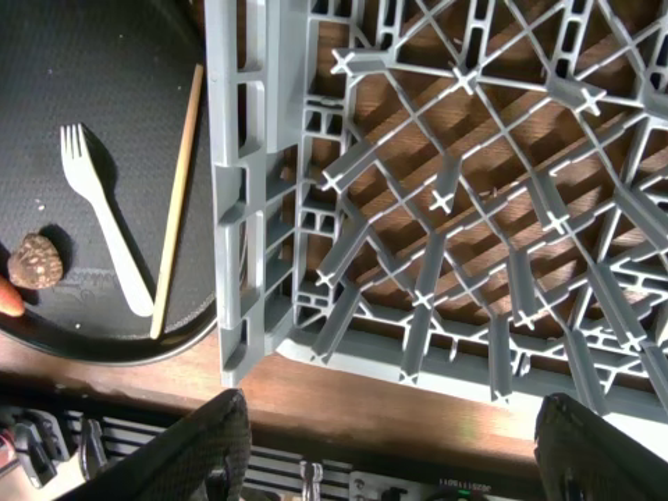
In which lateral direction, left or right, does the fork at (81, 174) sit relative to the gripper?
left
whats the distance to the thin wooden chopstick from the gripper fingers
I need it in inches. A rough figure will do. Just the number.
12
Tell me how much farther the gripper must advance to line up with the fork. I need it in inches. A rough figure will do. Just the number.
10
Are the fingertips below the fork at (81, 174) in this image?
yes
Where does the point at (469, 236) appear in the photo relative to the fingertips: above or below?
above
